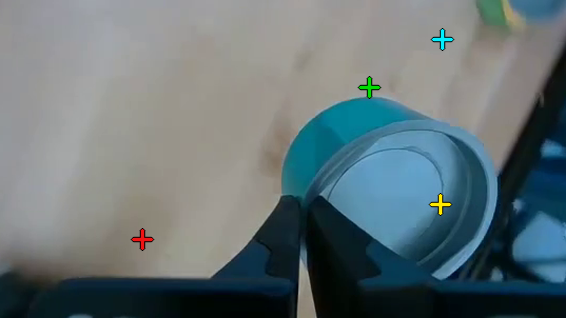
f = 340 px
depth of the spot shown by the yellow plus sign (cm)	13.3
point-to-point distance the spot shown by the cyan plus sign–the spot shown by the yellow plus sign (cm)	23.9
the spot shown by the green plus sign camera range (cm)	31.3
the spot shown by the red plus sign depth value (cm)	30.2
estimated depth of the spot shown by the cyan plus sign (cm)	31.6
